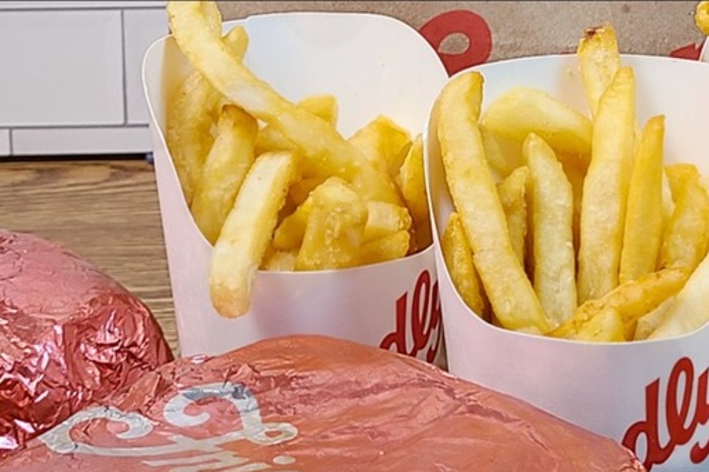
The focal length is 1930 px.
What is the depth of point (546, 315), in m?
0.569
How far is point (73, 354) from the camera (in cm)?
52.8
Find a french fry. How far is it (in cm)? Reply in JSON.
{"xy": [483, 207], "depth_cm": 56.2}
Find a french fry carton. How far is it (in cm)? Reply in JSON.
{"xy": [629, 374], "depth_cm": 53.5}
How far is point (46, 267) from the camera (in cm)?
55.9
